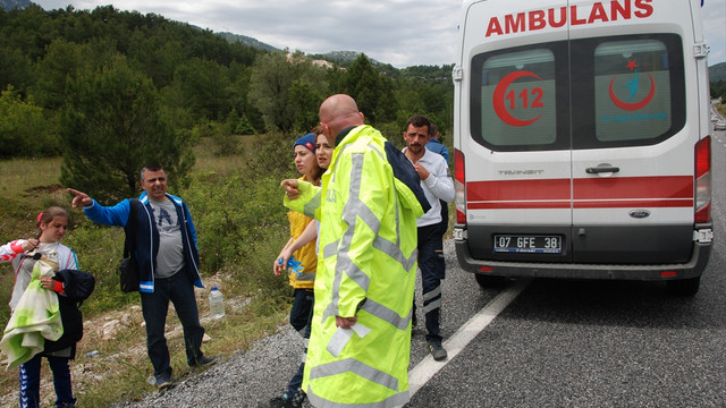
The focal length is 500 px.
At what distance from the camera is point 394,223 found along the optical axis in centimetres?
216

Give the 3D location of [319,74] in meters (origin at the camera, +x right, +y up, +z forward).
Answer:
(-5.66, 16.83, 65.00)

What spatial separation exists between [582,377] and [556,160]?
181 centimetres

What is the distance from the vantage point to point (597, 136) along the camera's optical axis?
4090 mm

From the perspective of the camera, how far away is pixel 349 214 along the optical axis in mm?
2057

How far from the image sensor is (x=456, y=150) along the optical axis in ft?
15.1

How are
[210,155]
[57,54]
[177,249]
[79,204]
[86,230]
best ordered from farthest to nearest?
[57,54]
[210,155]
[86,230]
[177,249]
[79,204]

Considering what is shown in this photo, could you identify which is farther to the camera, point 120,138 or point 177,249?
point 120,138

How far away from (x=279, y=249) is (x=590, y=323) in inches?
151

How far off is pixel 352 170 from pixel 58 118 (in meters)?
20.5

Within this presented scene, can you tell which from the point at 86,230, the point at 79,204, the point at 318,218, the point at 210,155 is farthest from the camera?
the point at 210,155

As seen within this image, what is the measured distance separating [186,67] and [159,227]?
7530 centimetres

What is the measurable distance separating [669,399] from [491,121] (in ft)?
8.26

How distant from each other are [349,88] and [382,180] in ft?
187

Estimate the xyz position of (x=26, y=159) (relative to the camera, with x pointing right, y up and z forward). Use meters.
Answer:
(-21.13, 2.81, 31.52)

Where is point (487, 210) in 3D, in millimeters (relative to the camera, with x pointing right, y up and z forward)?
(1106, -56, 4469)

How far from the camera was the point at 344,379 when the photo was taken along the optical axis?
2.08 metres

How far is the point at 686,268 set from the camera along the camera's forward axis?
3.97 meters

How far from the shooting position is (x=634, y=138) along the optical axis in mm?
3996

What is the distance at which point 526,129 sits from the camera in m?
4.33

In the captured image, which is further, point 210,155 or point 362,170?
point 210,155

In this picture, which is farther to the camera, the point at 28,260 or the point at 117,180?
the point at 117,180

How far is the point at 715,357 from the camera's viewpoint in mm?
3389
